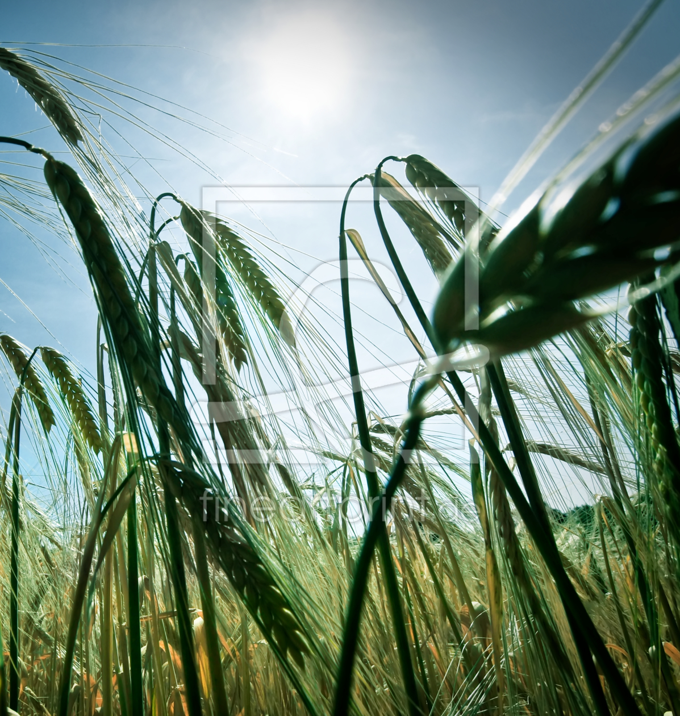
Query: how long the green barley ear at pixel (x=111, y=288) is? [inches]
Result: 3.5 inches
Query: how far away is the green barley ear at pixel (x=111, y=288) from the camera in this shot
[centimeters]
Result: 18.5 centimeters
